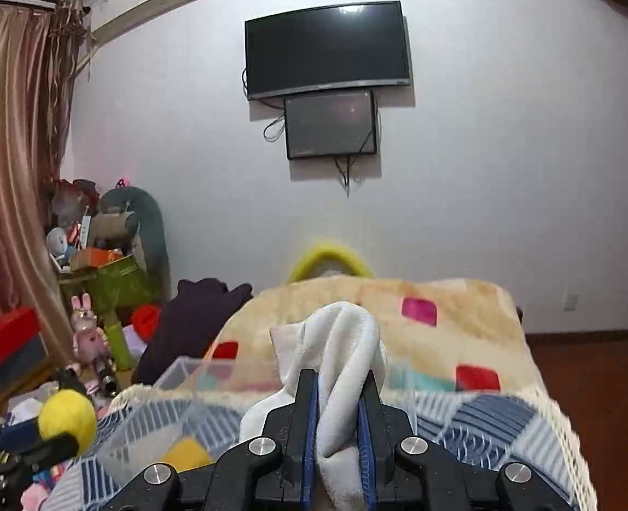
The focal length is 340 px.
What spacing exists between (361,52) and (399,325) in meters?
1.22

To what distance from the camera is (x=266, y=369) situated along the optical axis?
0.34m

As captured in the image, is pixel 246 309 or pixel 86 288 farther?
pixel 86 288

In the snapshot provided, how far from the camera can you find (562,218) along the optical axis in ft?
4.40

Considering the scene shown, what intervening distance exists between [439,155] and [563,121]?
2.281 feet

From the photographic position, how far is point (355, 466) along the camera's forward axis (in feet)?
0.28

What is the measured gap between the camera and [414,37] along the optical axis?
129.1 centimetres

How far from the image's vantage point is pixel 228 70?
1496 mm

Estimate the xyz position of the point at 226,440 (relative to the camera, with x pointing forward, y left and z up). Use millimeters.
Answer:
(313, 96, -193)

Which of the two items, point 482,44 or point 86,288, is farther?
point 86,288

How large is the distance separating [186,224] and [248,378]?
5.148 feet

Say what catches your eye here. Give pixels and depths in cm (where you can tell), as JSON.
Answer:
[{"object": "patchwork blanket", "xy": [385, 314]}, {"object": "white cloth", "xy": [341, 374], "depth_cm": 10.2}, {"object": "dark television", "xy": [327, 49], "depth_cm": 132.4}]

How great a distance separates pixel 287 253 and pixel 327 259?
21.0 cm

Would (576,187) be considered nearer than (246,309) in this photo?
No

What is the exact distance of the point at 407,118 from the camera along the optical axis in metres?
1.40

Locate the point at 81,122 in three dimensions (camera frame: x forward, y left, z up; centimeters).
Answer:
(172.1, 152.8, 93.0)

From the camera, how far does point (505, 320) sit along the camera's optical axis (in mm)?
707

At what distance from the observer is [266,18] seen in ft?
4.36
